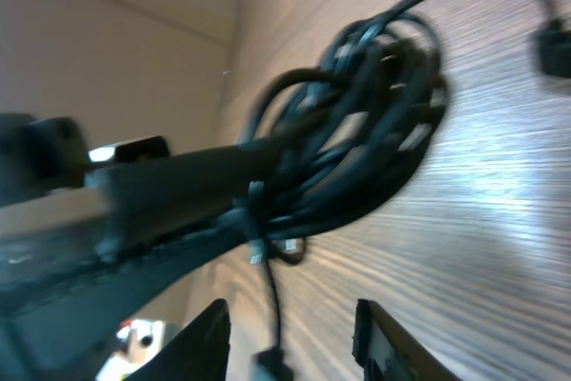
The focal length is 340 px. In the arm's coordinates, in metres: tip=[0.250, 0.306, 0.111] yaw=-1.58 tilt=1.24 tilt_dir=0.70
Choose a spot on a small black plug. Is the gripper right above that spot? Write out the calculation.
Small black plug: at (557, 52)
Where the gripper would land: (543, 319)
Gap right in the image ≈ 0.036 m
Gap up in the image ≈ 0.117 m
Image right, in the arm's axes = (cos(yaw), sin(yaw)) = (cos(-1.58), sin(-1.58)) = (-0.009, -1.000)
Image up, in the arm's axes = (-sin(yaw), cos(yaw)) = (1.000, -0.009)
Move = gap right × image right + gap up × image up = 0.036 × (-0.009, -1.000) + 0.117 × (1.000, -0.009) = (0.117, -0.037) m
Target = tip + move = (0.250, 0.306) + (0.117, -0.037) = (0.367, 0.269) m
Distance to move = √(0.117² + (-0.037)²) = 0.123 m
Lined up (within 0.02 m)? 0.123 ≥ 0.02, so no
